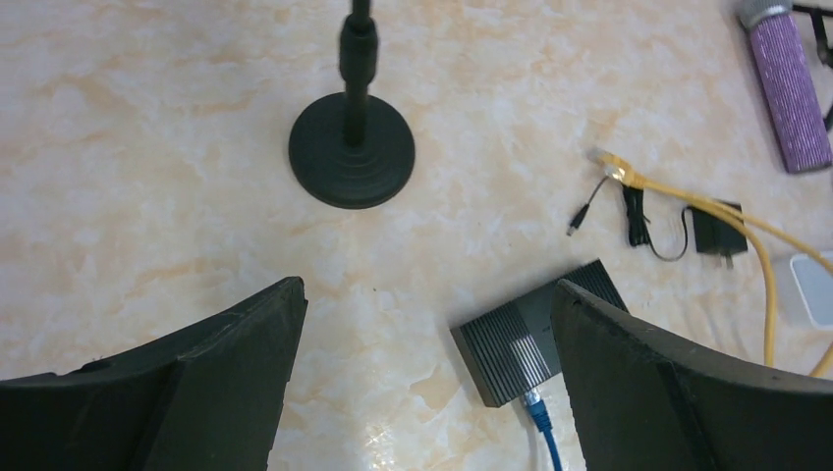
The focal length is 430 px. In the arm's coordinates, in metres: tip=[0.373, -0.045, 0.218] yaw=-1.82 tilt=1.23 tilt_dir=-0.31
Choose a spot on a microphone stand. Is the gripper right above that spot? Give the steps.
Microphone stand: pixel (351, 137)
Spot straight below the gripper: (381, 347)
Gap right in the image ≈ -0.034 m
Gap up in the image ≈ 0.162 m
Image right, in the arm's axes = (cos(yaw), sin(yaw)) = (cos(-1.82), sin(-1.82)) = (-0.247, -0.969)
Image up, in the arm's axes = (-sin(yaw), cos(yaw)) = (0.969, -0.247)
Move = gap right × image right + gap up × image up = -0.034 × (-0.247, -0.969) + 0.162 × (0.969, -0.247) = (0.165, -0.007) m
New position = tip + move = (0.373, -0.045) + (0.165, -0.007) = (0.538, -0.052) m
Distance to move = √(0.165² + (-0.007)²) = 0.165 m
Lined up (within 0.02 m)? 0.165 ≥ 0.02, so no
